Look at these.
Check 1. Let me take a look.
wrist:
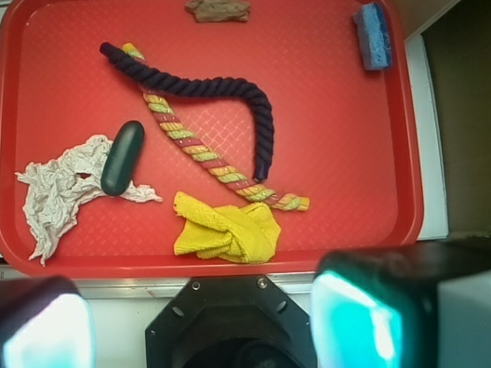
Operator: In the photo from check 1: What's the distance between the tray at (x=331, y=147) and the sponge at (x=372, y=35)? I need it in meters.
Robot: 0.116
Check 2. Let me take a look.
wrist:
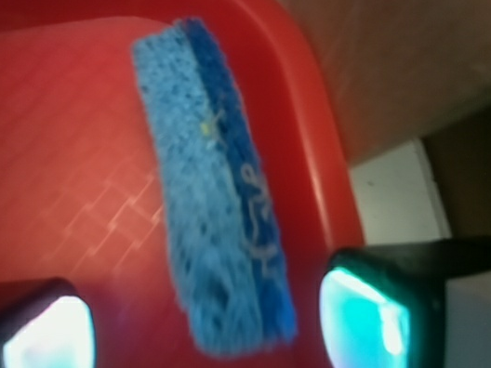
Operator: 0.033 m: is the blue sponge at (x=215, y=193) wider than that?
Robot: no
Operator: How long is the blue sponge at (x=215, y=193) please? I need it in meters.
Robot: 0.067
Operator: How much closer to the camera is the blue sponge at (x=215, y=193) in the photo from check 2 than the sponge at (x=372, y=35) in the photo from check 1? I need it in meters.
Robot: 0.229
